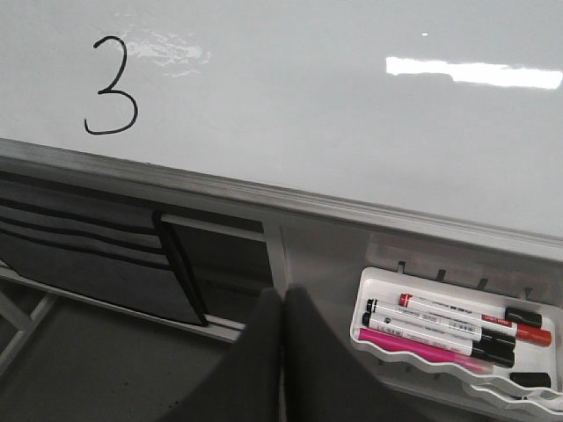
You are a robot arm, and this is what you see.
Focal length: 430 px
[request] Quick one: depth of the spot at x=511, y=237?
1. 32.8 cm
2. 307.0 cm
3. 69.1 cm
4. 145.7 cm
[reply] 1.
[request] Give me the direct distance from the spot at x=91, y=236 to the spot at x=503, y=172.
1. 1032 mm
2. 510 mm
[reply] 2.
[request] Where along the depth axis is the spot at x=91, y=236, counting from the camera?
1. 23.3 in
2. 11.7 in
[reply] 1.
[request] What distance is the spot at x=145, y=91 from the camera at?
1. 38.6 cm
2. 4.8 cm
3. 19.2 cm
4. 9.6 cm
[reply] 1.
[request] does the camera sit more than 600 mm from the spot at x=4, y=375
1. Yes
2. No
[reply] 1.
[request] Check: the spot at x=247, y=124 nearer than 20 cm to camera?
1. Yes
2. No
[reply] 2.
